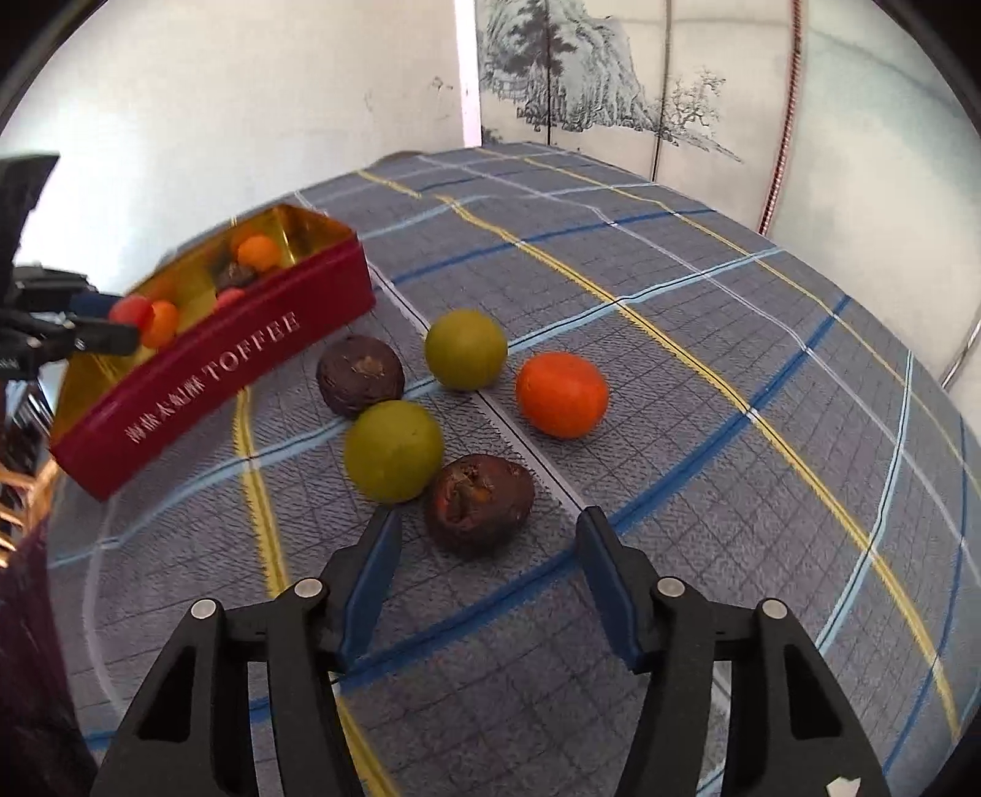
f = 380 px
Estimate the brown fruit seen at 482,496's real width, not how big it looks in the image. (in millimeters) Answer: 33 millimeters
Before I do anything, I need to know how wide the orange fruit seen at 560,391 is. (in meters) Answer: 0.036 meters
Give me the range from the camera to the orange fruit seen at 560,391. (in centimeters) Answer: 13.8 centimeters
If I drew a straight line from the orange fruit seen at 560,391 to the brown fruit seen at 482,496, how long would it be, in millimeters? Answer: 50 millimeters
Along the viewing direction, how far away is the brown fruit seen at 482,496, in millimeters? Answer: 117 millimeters
